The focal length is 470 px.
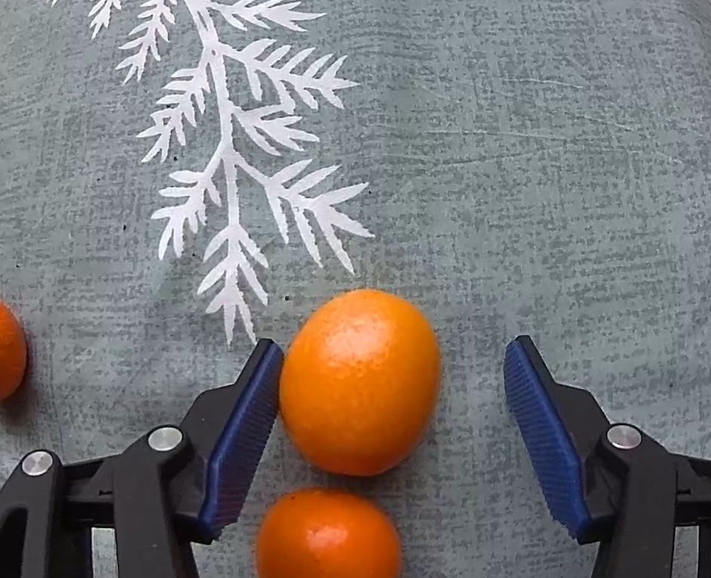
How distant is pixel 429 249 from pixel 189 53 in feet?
0.35

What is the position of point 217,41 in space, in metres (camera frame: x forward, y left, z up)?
(0.138, 0.049, 0.082)

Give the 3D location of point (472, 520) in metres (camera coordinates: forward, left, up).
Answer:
(0.117, -0.031, -0.067)

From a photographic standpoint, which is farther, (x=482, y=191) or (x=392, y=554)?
(x=482, y=191)

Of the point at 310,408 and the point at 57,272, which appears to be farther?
the point at 57,272

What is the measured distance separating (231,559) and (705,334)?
6.27 inches

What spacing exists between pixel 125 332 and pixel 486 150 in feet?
0.40

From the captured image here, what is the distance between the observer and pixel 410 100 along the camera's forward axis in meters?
0.13

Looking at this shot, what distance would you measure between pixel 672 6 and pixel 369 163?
133 mm

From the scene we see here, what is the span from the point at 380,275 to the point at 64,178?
0.12 metres

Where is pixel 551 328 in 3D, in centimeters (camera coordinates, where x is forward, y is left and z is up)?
(12.0, -5.4, -1.2)

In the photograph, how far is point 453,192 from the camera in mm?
128

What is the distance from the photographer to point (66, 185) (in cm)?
13.8

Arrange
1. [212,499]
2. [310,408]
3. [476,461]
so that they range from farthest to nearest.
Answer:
[476,461] > [310,408] > [212,499]

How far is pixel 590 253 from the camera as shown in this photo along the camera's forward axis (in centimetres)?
12.0

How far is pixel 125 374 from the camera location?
13.0 cm

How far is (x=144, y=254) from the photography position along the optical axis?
13.4 cm

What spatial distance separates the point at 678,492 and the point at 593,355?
0.195 feet

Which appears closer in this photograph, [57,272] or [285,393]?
[285,393]

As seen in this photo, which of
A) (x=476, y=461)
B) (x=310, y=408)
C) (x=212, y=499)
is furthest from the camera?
(x=476, y=461)

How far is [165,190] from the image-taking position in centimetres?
13.5

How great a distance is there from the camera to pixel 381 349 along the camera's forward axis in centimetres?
9.8

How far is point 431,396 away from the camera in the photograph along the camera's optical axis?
101mm
